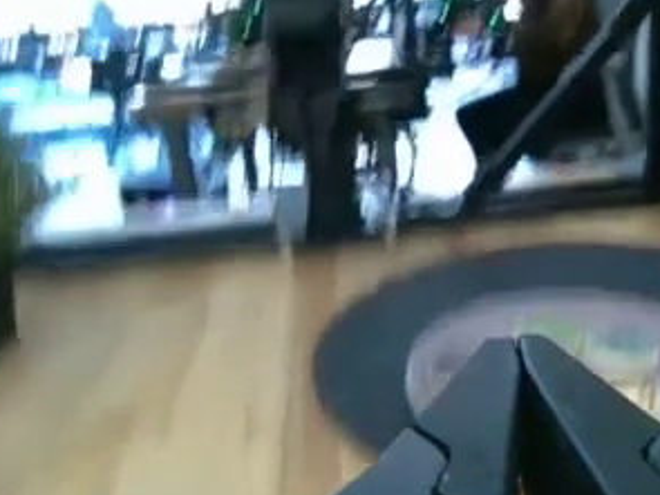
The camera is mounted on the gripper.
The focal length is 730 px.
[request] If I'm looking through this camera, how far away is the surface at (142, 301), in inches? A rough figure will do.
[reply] 28 inches
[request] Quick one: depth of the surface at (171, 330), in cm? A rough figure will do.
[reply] 64 centimeters
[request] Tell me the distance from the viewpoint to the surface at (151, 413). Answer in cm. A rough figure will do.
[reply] 51 centimeters
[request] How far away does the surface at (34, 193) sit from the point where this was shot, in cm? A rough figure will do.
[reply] 60 centimeters
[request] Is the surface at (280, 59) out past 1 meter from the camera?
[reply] Nope
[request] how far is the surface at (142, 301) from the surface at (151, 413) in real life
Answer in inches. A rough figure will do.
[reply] 8 inches
